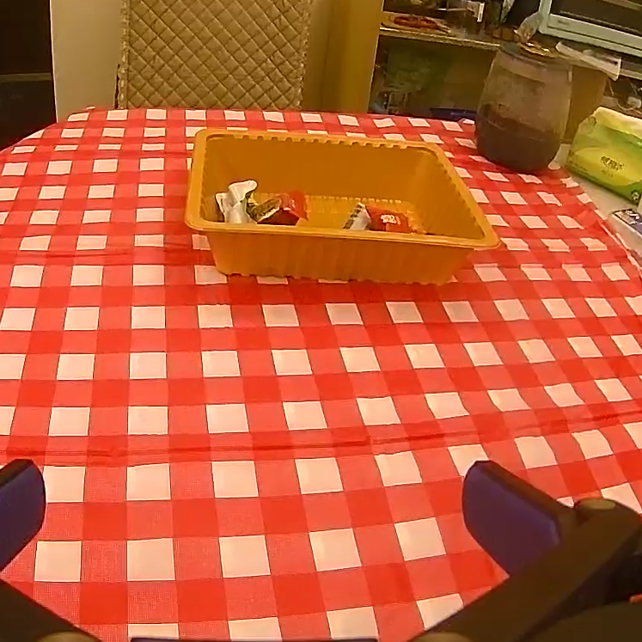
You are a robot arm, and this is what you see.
Query: Would turning the camera right reduce the error in centring the green tissue pack?
a: no
b: yes
Result: b
Query: Could the gripper sweep through the whole right half of the photo and hit the green tissue pack?
a: yes
b: no
Result: a
